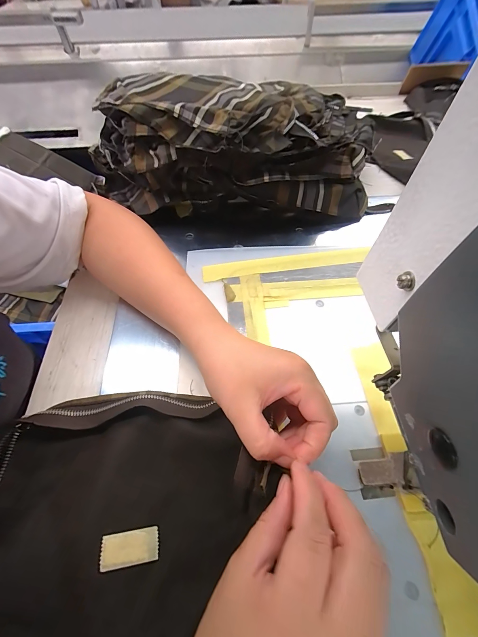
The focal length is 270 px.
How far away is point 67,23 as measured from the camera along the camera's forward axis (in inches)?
29.82

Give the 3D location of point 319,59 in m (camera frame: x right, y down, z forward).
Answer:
(0.249, -0.802, 0.831)

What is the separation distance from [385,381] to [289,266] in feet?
0.60

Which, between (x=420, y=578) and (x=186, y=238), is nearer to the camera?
(x=420, y=578)

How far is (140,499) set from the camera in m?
0.20

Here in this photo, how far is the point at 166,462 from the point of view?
20.7 centimetres

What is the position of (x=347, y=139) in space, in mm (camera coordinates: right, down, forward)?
(131, -215, 322)

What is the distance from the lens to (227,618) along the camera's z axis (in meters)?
0.12

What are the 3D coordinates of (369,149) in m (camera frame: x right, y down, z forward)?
(0.179, -0.232, 0.369)

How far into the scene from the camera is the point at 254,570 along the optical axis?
14.0 centimetres

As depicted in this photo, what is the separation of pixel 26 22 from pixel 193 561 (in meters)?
1.30

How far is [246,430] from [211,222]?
0.995ft

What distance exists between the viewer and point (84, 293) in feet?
1.06

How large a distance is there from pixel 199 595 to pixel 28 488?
153 millimetres

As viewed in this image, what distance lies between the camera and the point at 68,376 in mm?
268

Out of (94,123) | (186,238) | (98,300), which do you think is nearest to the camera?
(98,300)

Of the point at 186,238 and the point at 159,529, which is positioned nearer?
the point at 159,529

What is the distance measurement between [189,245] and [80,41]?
0.94 meters

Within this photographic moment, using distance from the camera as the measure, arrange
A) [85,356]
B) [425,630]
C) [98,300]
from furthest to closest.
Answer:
[98,300] > [85,356] > [425,630]

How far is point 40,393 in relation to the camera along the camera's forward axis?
0.26 metres

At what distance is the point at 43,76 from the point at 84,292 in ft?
3.08

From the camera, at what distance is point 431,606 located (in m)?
0.17

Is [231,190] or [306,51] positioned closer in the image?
[231,190]
